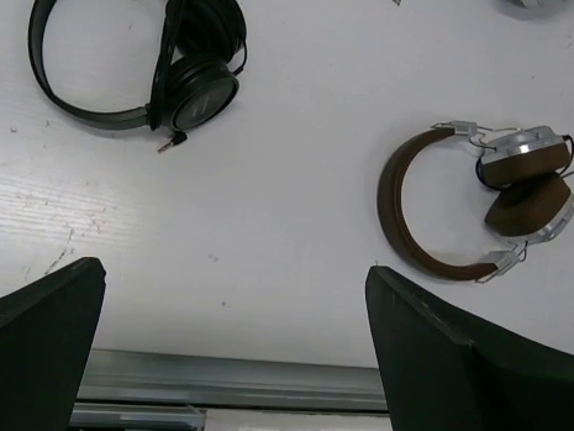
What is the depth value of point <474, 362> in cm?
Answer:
~8.0 centimetres.
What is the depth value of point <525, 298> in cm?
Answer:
~54.7 centimetres.
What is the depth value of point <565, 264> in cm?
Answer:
~57.5 centimetres.
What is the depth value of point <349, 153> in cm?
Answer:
~47.9 centimetres.
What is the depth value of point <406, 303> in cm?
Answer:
~11.2 centimetres.
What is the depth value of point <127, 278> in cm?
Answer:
~38.6 centimetres.
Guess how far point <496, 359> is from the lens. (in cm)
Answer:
~7.6 centimetres.
